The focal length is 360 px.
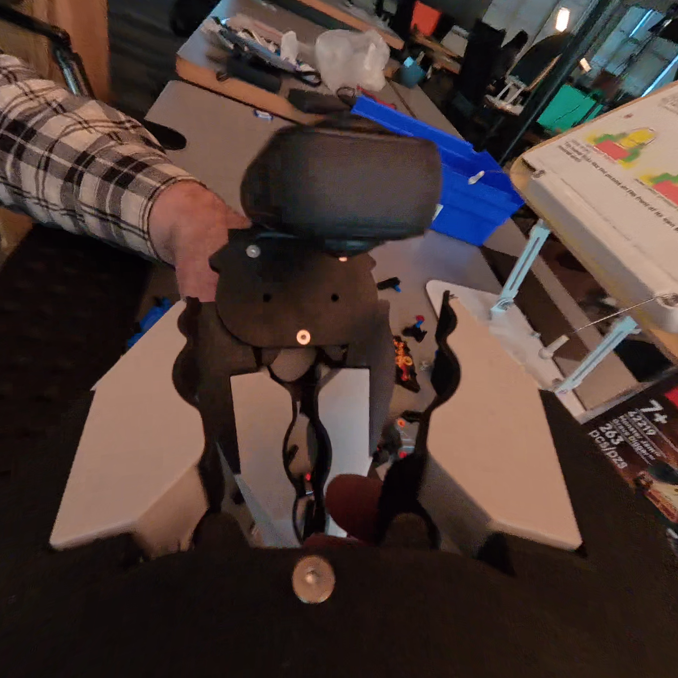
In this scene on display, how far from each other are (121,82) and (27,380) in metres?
2.697

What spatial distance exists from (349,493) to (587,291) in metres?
2.227

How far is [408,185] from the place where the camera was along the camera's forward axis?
83mm

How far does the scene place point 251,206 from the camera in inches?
4.89

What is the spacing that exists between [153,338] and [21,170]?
0.249 m

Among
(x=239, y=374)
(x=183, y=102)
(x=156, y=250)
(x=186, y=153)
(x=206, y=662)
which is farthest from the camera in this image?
(x=183, y=102)

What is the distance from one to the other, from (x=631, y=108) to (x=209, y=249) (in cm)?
48.5

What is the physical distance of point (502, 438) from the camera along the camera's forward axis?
78 mm

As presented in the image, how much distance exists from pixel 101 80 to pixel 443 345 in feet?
2.811

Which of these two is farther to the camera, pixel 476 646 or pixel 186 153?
pixel 186 153

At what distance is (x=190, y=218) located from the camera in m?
0.226

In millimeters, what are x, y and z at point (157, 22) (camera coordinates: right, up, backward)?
(-1627, 2807, -3026)

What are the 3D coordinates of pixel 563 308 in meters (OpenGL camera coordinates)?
(0.376, 0.052, -0.638)

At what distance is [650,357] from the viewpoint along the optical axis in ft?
5.406

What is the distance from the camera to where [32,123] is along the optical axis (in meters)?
0.234

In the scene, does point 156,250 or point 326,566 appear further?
point 156,250

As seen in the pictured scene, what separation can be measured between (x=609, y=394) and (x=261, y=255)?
550mm

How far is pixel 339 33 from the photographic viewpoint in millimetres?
834

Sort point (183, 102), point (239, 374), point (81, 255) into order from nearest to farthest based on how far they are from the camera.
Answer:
point (239, 374)
point (81, 255)
point (183, 102)

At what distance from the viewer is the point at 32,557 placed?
0.174 ft

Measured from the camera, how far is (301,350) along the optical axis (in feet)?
0.543

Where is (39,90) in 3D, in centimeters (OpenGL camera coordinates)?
(-21.8, 18.0, -24.3)

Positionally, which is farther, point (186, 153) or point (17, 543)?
point (186, 153)
